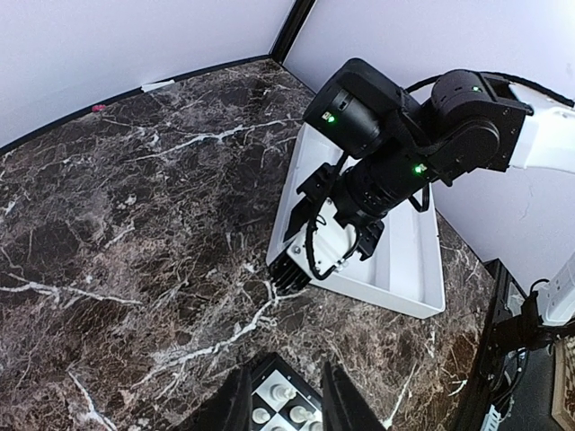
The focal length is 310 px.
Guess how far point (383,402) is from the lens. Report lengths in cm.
It's 32.5 centimetres away.
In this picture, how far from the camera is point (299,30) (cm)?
I'd estimate 63.2 centimetres.
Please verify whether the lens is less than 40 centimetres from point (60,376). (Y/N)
Y
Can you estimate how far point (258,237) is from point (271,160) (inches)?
Somewhere around 5.4 inches.
